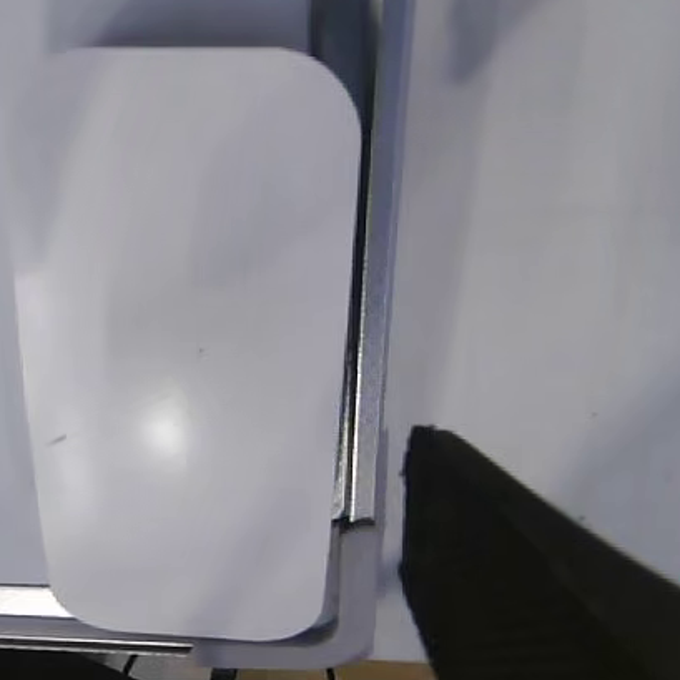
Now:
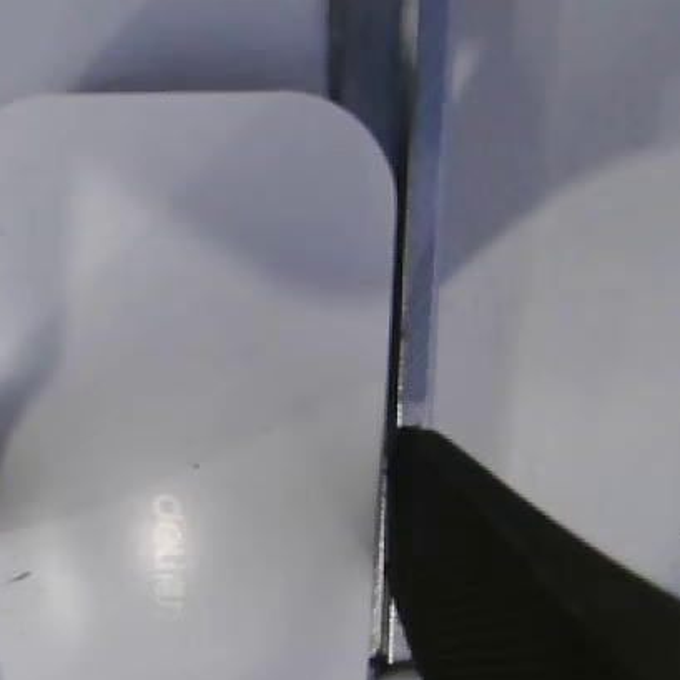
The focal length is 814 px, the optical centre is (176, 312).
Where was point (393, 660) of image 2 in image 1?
[354, 519]
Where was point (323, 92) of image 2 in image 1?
[306, 48]
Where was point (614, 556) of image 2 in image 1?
[534, 433]
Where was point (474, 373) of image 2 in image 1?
[424, 282]
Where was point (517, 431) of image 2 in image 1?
[458, 330]
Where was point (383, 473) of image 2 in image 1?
[345, 354]
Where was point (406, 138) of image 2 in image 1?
[372, 89]
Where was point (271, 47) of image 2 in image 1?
[263, 7]
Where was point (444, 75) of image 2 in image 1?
[404, 34]
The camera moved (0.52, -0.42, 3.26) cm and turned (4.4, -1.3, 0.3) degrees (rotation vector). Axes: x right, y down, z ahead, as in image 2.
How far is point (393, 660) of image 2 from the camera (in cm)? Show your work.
Match in image 1: (354, 519)
Lens distortion: small
With the camera's turn undone = (354, 519) rotated by (-4.4, 1.3, -0.3) degrees = (379, 587)
Shift in y = 587 - 660 = -73 px
Pixels from centre = 587 - 312 = 275 px
Depth = (focal length × move down - pixels from centre × move ahead) / shift = (814 × (-0.42) - 275 × 3.26) / (-73) = (-341.88 - 896.5) / (-73) = -1238.38 / (-73) = 17.0 cm
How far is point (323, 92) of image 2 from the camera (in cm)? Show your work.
Match in image 1: (306, 48)
Lens distortion: small
With the camera's turn undone = (306, 48) rotated by (-4.4, 1.3, -0.3) degrees = (321, 114)
Shift in y = 114 - 92 = 22 px
Pixels from centre = 114 - 312 = -198 px
Depth = (focal length × move down - pixels from centre × move ahead) / shift = (814 × (-0.42) - (-198) × 3.26) / 22 = (-341.88 - (-645.48)) / 22 = 303.6 / 22 = 13.8 cm
